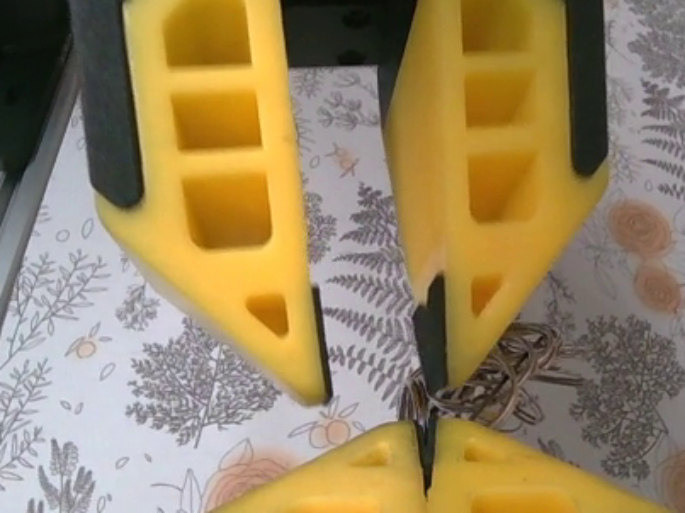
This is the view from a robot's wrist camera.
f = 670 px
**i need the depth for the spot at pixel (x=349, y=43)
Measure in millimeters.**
~143 mm

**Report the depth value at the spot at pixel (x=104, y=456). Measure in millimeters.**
~280 mm

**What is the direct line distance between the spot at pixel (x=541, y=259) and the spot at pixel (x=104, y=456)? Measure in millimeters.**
~236 mm

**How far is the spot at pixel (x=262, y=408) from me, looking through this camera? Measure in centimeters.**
~29.6 cm

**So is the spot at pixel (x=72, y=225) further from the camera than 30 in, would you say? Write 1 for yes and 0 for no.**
0

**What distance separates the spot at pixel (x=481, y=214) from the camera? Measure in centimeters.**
~10.7 cm

